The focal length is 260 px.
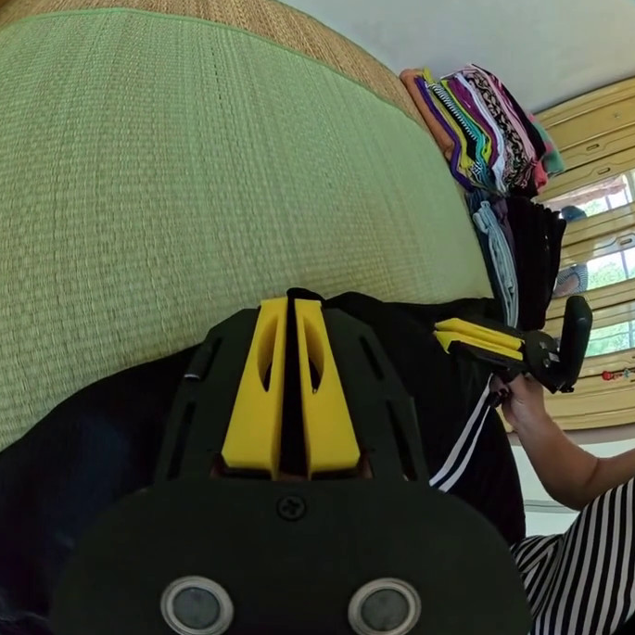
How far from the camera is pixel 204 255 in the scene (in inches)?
8.45

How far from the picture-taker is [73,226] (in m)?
0.140

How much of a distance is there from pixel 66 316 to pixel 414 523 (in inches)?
8.94

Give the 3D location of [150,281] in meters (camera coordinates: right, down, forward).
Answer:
(-0.133, -0.029, 0.181)

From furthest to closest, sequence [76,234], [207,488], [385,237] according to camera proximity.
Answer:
[385,237] > [76,234] > [207,488]

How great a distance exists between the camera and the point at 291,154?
303 millimetres

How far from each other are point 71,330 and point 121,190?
0.412 feet

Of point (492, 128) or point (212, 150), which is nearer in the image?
point (212, 150)

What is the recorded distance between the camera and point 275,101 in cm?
30.1

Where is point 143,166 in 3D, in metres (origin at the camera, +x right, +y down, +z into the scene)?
(-0.158, -0.140, 0.181)

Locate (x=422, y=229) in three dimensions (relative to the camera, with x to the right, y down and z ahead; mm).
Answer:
(221, -181, 506)

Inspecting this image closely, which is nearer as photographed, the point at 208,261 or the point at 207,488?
the point at 207,488

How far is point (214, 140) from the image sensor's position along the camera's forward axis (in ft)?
0.765

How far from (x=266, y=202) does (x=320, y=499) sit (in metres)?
0.279

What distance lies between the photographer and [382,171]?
0.451 metres

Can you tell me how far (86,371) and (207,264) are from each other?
0.440 ft

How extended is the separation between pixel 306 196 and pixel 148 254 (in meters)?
0.204

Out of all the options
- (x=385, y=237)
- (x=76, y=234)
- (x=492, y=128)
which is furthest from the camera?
(x=492, y=128)

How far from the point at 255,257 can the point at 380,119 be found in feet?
1.776

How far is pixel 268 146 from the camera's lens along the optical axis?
0.918 ft

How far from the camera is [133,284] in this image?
17.2 cm

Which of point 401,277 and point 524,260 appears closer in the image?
point 401,277

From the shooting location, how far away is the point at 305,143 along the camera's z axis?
0.325m
